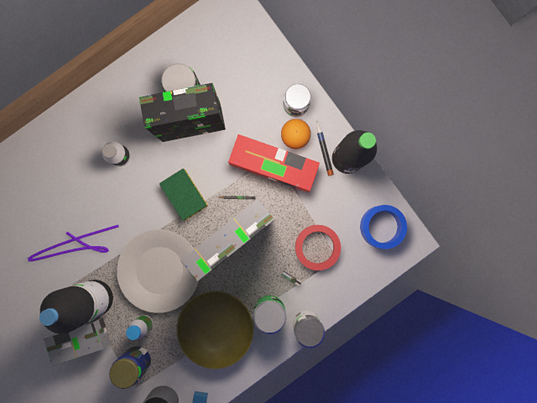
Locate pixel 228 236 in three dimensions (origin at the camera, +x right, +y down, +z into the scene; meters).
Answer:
(-0.076, 0.066, 1.155)

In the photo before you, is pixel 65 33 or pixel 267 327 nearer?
pixel 267 327

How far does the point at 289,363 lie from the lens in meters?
2.286

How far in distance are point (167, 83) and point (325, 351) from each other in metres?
1.316

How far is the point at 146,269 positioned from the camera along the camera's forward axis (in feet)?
4.758

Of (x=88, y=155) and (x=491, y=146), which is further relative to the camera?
(x=491, y=146)

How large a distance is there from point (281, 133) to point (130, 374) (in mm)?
634

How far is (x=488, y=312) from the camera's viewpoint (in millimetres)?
2293

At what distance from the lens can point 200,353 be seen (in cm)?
142.6

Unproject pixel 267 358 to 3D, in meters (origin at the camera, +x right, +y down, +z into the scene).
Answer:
(-0.003, 0.372, 1.446)

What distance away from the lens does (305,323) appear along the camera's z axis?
1.328 m

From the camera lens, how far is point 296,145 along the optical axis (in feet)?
4.647

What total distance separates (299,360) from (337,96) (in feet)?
3.308

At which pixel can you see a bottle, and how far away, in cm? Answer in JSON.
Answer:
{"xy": [75, 306], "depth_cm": 120.3}

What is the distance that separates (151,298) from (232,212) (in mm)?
278

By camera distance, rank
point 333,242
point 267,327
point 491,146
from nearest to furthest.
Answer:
point 267,327, point 333,242, point 491,146

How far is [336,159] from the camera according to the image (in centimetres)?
139.3

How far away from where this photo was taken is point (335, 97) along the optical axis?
232.7cm
